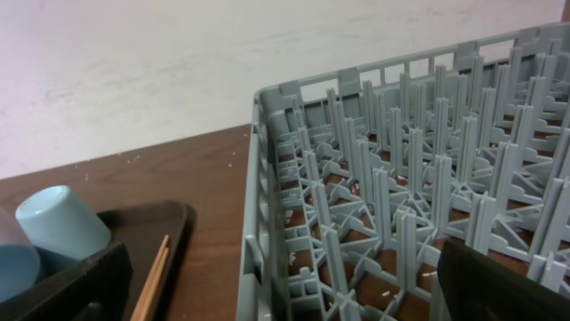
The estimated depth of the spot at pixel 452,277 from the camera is 87 millimetres.
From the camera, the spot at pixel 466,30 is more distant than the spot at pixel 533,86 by 167 millimetres.
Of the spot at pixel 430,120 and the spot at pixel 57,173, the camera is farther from the spot at pixel 57,173.
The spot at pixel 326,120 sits 504 millimetres from the camera.
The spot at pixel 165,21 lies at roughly 521 millimetres from the camera.
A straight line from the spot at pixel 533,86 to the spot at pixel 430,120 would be 127 millimetres long.
